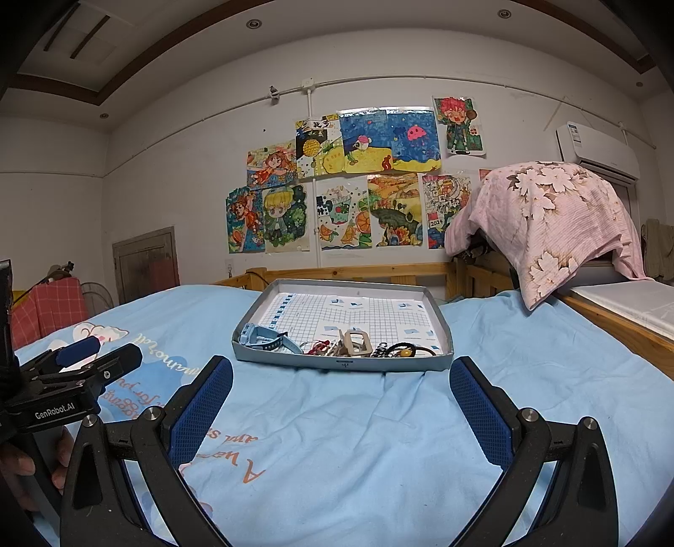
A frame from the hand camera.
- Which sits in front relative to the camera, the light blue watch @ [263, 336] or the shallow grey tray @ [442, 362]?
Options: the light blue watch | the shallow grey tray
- the shallow grey tray
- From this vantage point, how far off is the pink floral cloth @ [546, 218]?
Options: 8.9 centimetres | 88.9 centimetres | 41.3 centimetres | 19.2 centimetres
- 41.3 centimetres
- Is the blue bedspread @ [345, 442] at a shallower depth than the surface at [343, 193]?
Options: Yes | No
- Yes
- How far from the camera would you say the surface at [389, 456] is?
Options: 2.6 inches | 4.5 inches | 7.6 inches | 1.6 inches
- 7.6 inches
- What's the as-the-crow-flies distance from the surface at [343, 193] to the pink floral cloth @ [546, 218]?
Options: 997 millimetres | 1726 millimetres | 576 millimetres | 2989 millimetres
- 997 millimetres
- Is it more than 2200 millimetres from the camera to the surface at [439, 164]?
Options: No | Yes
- No
